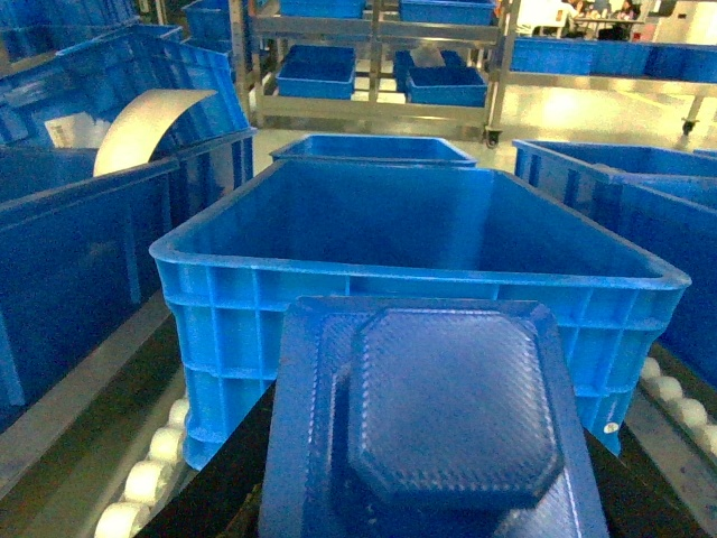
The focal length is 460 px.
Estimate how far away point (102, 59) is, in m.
0.609
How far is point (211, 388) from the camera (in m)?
0.288
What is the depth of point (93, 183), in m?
0.426
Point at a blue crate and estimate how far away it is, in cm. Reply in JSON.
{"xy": [215, 263], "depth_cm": 24.3}
